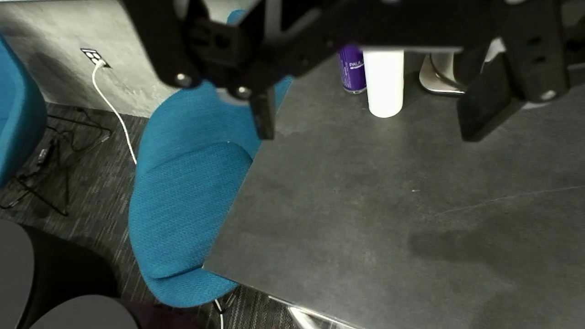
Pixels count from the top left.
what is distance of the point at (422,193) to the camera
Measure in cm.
43.9cm

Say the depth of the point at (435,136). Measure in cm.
47.1cm

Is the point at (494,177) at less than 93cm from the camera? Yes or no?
yes

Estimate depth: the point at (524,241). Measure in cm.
38.2cm

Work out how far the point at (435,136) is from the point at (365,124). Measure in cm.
10.1cm

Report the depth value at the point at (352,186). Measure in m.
0.471m

